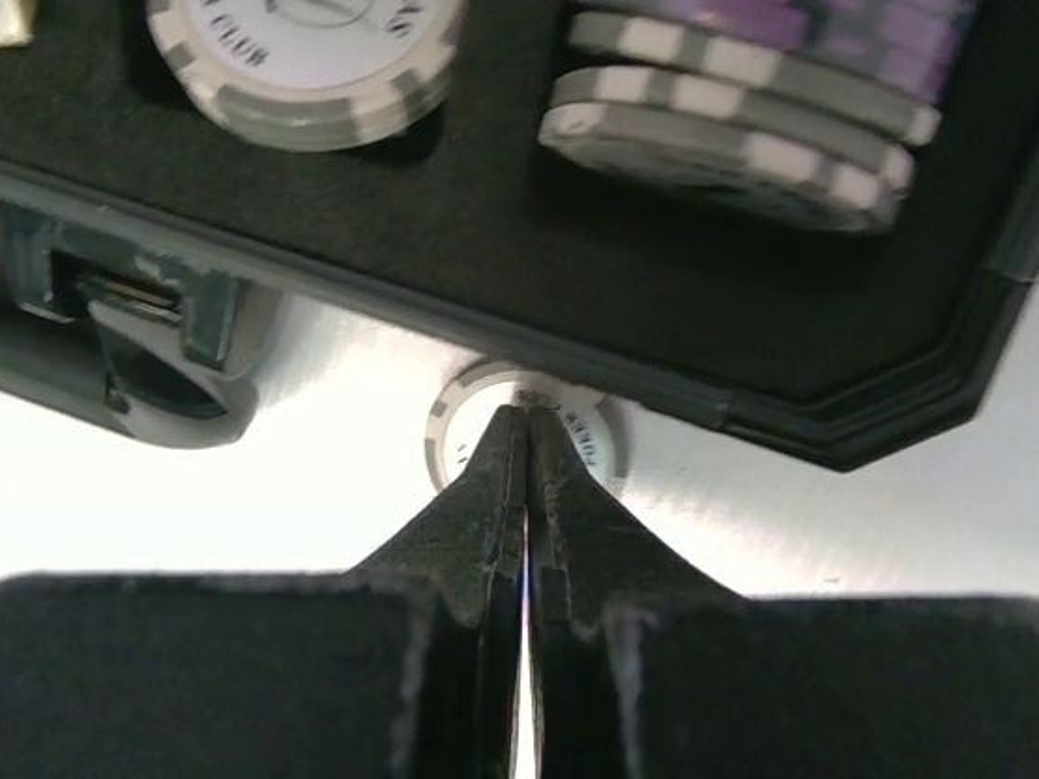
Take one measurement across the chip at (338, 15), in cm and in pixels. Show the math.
Actual size ~ 3.6 cm
Edges: (150, 15), (461, 15)
Size in the image = 461 - 150 = 311 px
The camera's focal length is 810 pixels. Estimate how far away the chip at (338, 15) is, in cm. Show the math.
Depth = focal length * actual size / size in the image = 810 * 3.6 / 311 = 9.4 cm
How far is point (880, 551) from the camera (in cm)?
14.9
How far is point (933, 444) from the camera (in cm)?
14.2
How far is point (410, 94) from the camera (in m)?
0.09
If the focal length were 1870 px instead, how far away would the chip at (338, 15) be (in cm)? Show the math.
Depth = focal length * actual size / size in the image = 1870 * 3.6 / 311 = 21.6 cm
